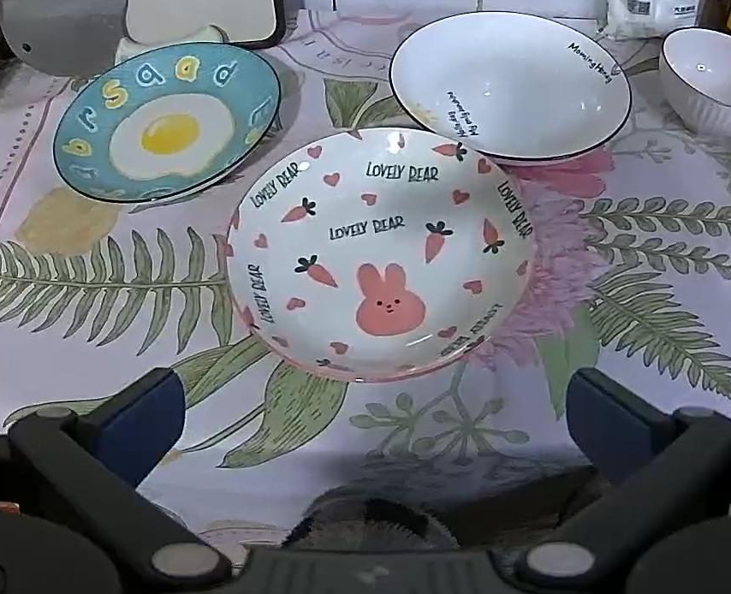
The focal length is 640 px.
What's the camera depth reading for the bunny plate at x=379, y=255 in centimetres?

43.4

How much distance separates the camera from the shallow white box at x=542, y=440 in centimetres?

shallow white box not visible

